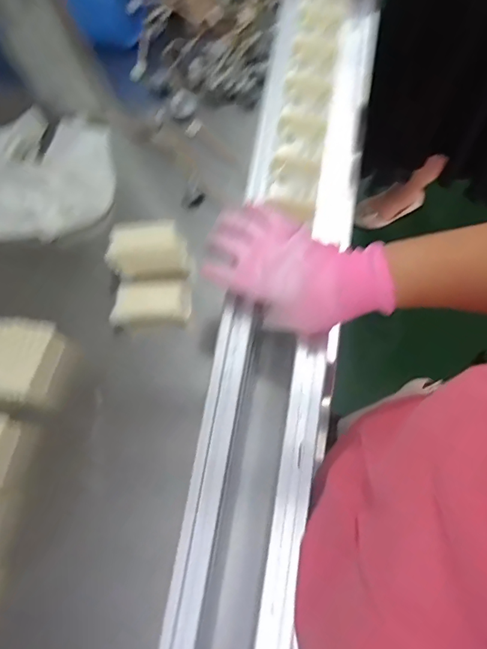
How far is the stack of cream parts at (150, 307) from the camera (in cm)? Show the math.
Edge pixels: (109, 314), (192, 309)
Actual size ≈ 9.9 cm
Apparent size = √((192 - 109)² + (314 - 309)²) = 83 px
Focal length ≈ 470 px
Distance from the camera = focal length · actual size / apparent size = 470 · 9.9 / 83 = 56.1 cm
